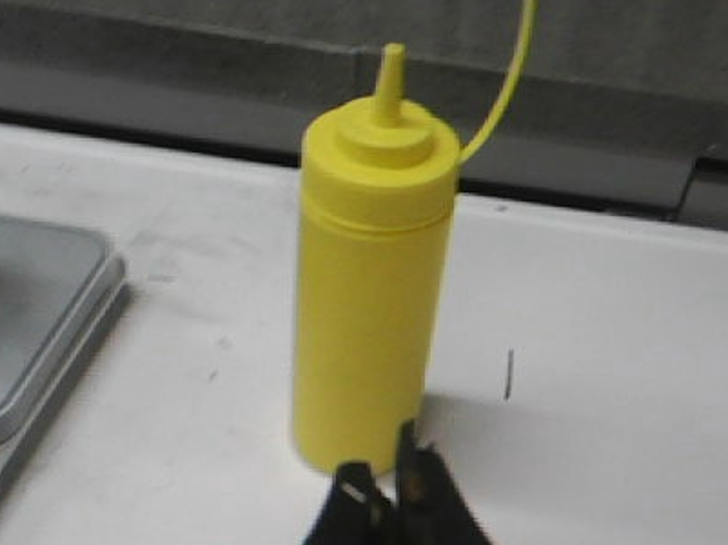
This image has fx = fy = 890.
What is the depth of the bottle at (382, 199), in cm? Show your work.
Actual span ≈ 6.1 cm
Edge pixels: (301, 173), (451, 222)
Span in pixels = √((451 - 301)² + (222 - 173)²) = 158 px
Depth = focal length × actual span / span in pixels = 890 × 6.1 / 158 = 34.4 cm
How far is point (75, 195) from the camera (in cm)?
58.2
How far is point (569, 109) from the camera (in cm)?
56.0
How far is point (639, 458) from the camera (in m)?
0.445
